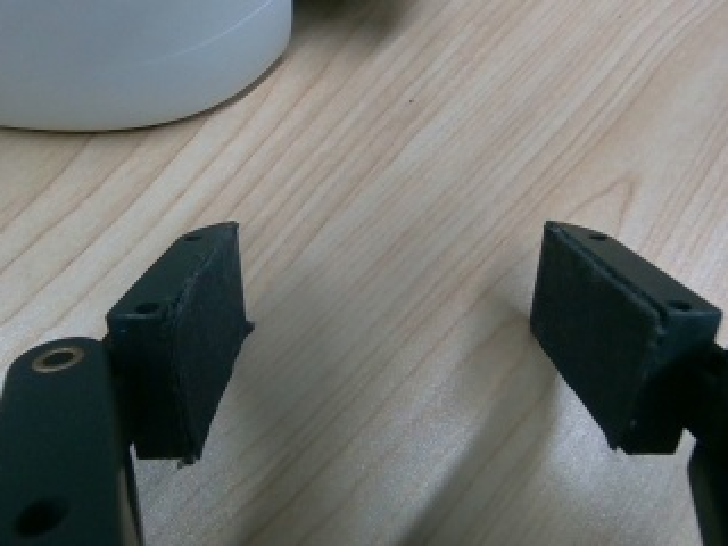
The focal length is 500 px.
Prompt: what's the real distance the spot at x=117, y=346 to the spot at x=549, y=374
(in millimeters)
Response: Straight line: 82mm.

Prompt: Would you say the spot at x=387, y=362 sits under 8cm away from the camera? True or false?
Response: false

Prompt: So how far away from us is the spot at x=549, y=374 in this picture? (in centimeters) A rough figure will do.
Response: That's 10cm.

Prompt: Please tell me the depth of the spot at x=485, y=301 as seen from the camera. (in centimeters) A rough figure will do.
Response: The spot at x=485, y=301 sits about 11cm away.

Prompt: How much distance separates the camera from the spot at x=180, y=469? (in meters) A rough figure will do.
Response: 0.09m.

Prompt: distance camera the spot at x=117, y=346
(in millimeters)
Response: The depth is 67mm.

